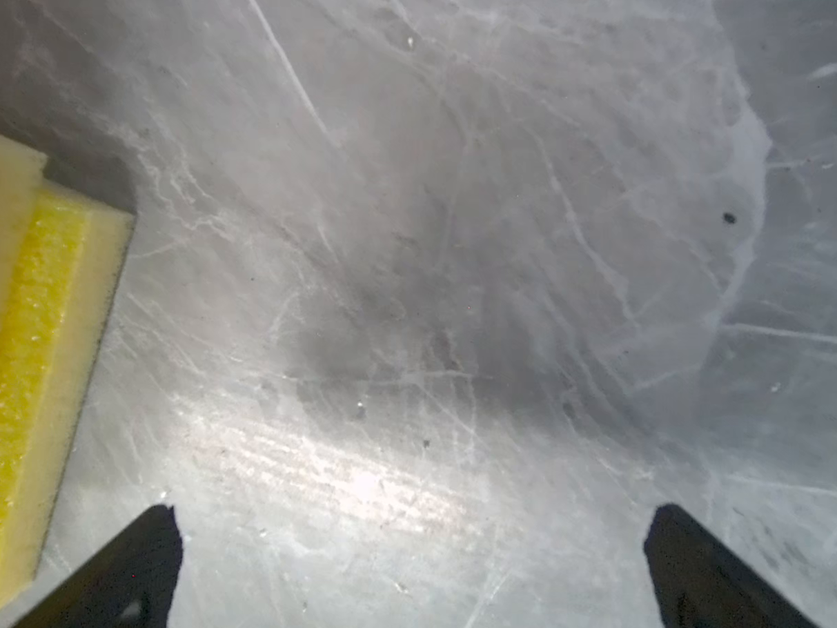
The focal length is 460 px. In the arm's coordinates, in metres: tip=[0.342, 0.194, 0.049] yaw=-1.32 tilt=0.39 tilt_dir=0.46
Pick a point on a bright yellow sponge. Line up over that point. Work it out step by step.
Bright yellow sponge: at (0, 166)
Where the gripper would land: (425, 445)
Offset right in the picture ≈ -0.089 m
Offset up in the picture ≈ 0.070 m
Picture right, in the arm's axes = (cos(yaw), sin(yaw)) = (cos(-1.32), sin(-1.32)) = (0.248, -0.969)
Picture up, in the arm's axes = (-sin(yaw), cos(yaw)) = (0.969, 0.248)
Move = offset right × picture right + offset up × picture up = -0.089 × (0.248, -0.969) + 0.070 × (0.969, 0.248) = (0.046, 0.104) m
New position = tip + move = (0.342, 0.194) + (0.046, 0.104) = (0.388, 0.298) m
Distance to move = √(0.046² + 0.104²) = 0.114 m
Lined up to begin with (within 0.02 m)? 0.114 ≥ 0.02, so no
